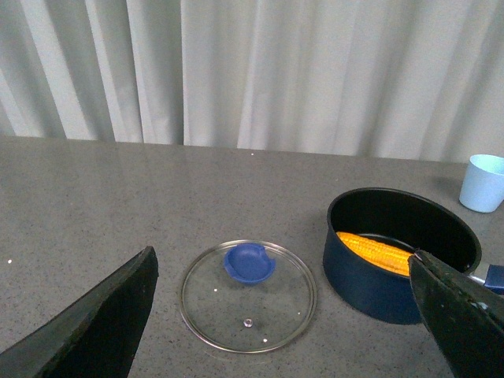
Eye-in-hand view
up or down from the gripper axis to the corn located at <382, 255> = down
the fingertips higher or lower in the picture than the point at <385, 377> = higher
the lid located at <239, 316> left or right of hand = left
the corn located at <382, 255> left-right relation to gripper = right
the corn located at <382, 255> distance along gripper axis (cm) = 21.9
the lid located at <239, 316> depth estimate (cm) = 35.8
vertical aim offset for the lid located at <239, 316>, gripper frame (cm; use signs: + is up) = -23.1
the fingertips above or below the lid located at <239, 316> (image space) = above
